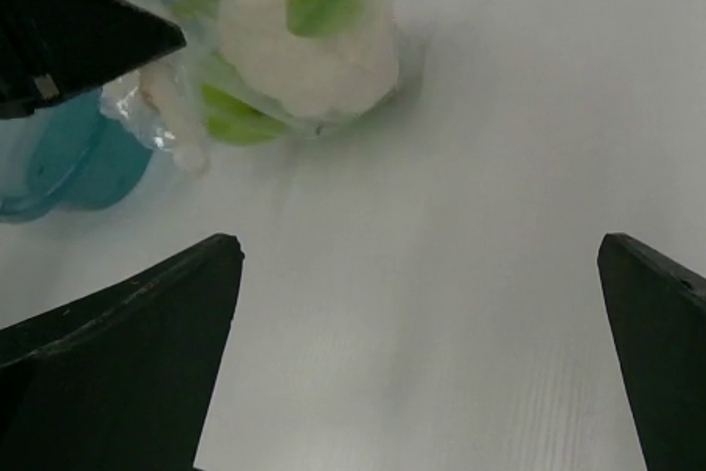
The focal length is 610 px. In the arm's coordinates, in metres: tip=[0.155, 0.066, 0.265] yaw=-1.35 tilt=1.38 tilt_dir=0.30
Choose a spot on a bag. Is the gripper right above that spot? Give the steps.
Bag: at (296, 50)
Where the gripper would land: (583, 384)
Offset right in the picture ≈ -0.140 m
Offset up in the picture ≈ 0.197 m
Picture right, in the arm's axes = (cos(yaw), sin(yaw)) = (cos(-1.35), sin(-1.35)) = (0.219, -0.976)
Picture up, in the arm's axes = (-sin(yaw), cos(yaw)) = (0.976, 0.219)
Move = offset right × picture right + offset up × picture up = -0.140 × (0.219, -0.976) + 0.197 × (0.976, 0.219) = (0.162, 0.180) m
Goal = tip + move = (0.155, 0.066) + (0.162, 0.180) = (0.317, 0.246) m
Length of the move = √(0.162² + 0.180²) = 0.242 m
Lined up (within 0.02 m)? 0.242 ≥ 0.02, so no
